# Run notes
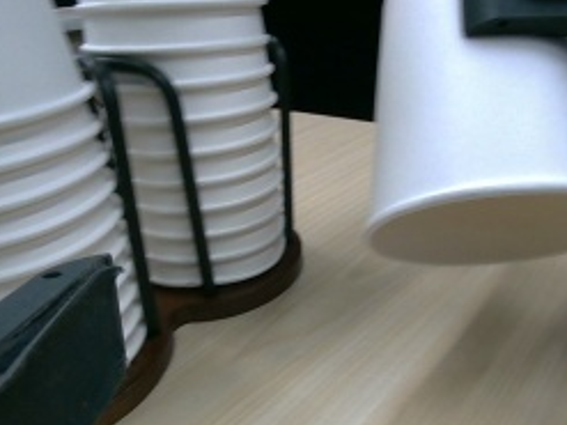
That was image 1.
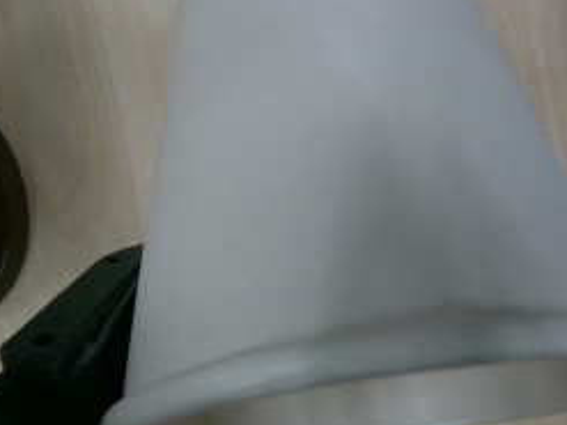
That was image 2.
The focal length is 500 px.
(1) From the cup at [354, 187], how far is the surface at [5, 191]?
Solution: about 17.5 cm
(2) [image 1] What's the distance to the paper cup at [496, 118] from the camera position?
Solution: about 13.7 cm
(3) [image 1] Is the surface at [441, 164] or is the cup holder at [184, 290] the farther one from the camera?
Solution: the cup holder at [184, 290]
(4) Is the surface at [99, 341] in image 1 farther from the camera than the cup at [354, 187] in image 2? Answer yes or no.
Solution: yes
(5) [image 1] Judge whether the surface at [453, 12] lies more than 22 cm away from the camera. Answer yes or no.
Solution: no
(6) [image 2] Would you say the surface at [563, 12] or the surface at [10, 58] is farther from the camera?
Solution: the surface at [10, 58]
